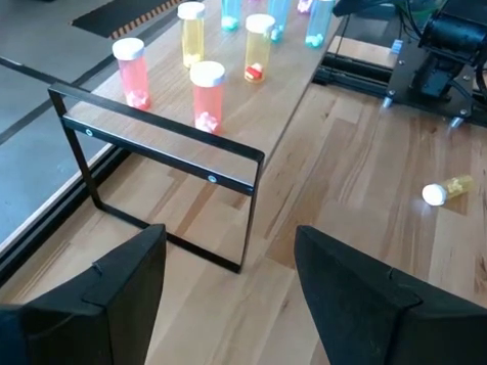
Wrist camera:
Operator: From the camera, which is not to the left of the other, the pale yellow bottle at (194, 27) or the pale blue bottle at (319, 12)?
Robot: The pale blue bottle.
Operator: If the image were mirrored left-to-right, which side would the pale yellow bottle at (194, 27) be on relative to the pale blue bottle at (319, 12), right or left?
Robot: Right.
